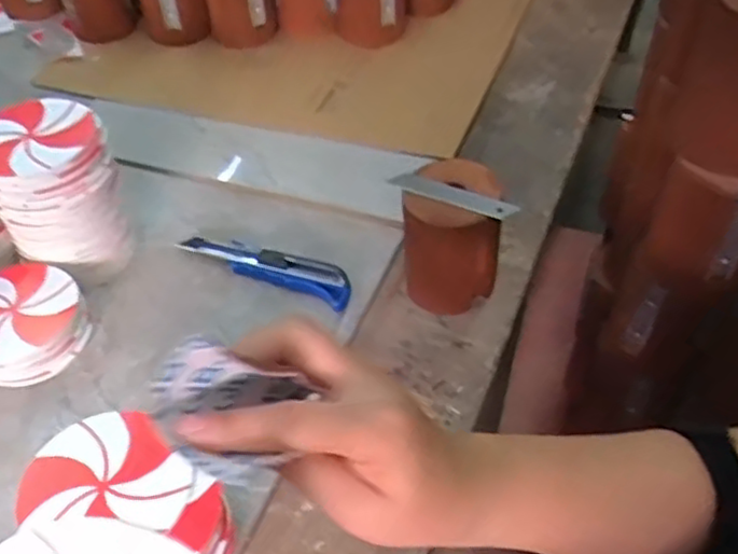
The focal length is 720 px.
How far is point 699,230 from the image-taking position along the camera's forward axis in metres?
0.490

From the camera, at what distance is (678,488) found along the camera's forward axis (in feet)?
1.061

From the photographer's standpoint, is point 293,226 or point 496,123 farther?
point 496,123

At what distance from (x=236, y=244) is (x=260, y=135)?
0.522 feet

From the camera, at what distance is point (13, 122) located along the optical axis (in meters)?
0.591

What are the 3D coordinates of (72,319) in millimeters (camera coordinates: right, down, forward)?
(-235, 35, 563)

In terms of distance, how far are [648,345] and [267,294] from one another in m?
0.313

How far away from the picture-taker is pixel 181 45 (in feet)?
2.955

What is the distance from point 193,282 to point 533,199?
34.1cm

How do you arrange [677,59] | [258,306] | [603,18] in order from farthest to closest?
[603,18] → [258,306] → [677,59]

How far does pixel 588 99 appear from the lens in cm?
77.9

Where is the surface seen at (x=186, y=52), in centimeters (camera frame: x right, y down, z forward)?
(-22.1, -26.8, 90.4)

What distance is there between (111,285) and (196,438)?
16.45 inches

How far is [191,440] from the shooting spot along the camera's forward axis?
0.787 ft

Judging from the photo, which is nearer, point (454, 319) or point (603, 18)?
point (454, 319)

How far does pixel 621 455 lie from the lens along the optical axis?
335mm

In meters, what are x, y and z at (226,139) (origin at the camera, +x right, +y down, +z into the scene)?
(-0.147, -0.138, 0.758)

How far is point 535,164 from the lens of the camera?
749mm

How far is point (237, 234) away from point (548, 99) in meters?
0.347

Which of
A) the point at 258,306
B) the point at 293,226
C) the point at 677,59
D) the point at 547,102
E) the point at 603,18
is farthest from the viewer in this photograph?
the point at 603,18

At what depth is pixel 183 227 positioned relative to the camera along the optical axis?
674mm

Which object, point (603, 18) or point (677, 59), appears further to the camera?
point (603, 18)

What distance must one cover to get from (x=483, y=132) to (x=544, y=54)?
0.185 meters
